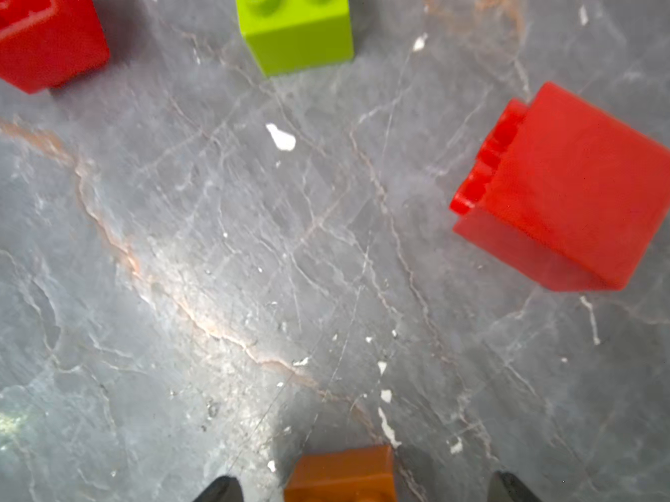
(1) Sweeping upward from the bottom border of the picture, would the orange brick at <339, 493> be reached before the long lime green brick at <295, 34>?
A) yes
B) no
Solution: A
(2) Scanning the photo bottom row first and moving up, which gets encountered later, the orange brick at <339, 493> or the long lime green brick at <295, 34>?
A) the orange brick
B) the long lime green brick
Solution: B
